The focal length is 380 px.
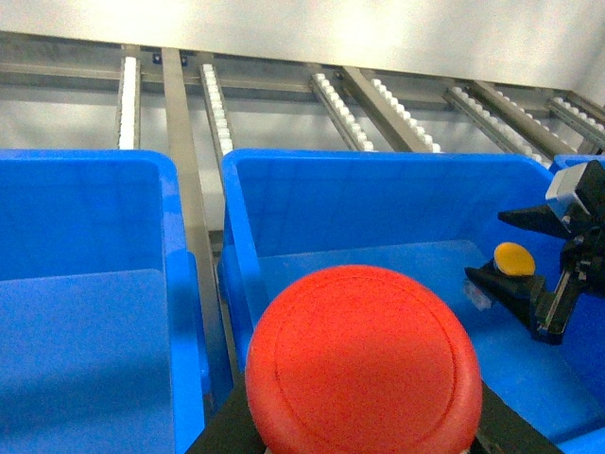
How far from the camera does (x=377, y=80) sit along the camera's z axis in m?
1.060

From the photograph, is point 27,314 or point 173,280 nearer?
point 173,280

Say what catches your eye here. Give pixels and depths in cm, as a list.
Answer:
- red-capped push-button switch (364, 355): 6.3 cm

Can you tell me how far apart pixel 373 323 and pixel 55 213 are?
0.385 m

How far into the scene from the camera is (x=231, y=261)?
1.035 feet

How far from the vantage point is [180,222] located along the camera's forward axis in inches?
11.98

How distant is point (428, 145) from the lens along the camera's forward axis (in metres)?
0.868

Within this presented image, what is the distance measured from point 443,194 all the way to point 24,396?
511 millimetres

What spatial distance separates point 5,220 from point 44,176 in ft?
0.217

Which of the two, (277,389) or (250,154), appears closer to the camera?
(277,389)

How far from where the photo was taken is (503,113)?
43.57 inches

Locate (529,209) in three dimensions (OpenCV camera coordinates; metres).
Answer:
(0.233, -0.027, 0.405)

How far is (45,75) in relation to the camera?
0.808 meters

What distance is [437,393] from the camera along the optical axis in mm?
61

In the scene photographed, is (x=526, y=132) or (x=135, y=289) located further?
(x=526, y=132)

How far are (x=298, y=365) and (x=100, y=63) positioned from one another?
0.997 metres

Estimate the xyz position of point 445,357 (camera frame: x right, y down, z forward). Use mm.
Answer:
(22, 20, 64)

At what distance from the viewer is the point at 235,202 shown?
1.091 feet
